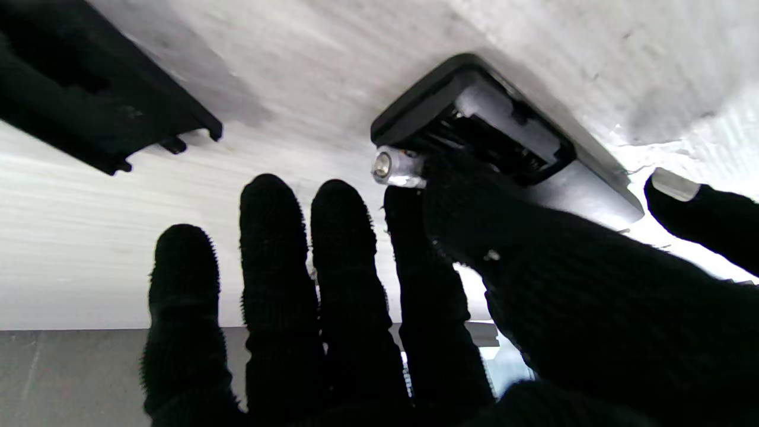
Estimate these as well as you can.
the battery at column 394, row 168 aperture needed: 1.4 cm.
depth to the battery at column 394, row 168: 8.9 cm.
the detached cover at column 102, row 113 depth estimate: 7.6 cm.
